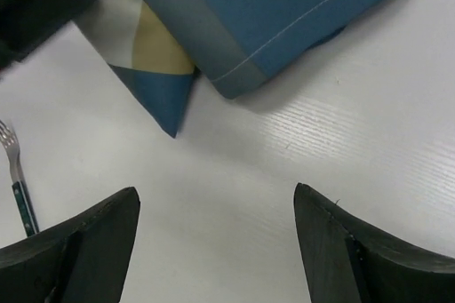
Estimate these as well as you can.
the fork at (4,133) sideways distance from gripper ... left by 0.280 m
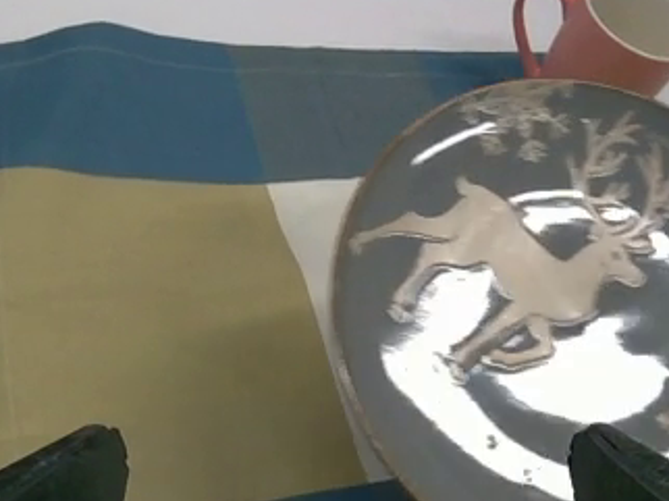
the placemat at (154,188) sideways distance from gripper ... left by 0.120 m
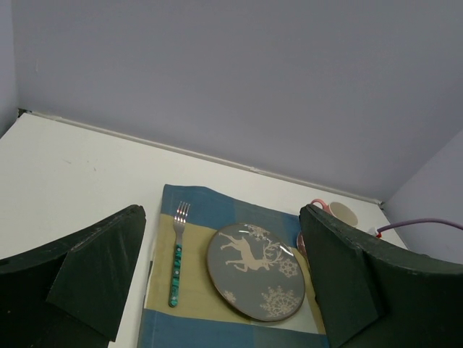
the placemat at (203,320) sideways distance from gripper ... left by 0.041 m
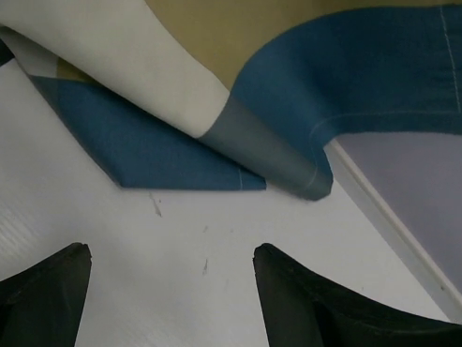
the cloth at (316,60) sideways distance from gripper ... right by 0.107 m
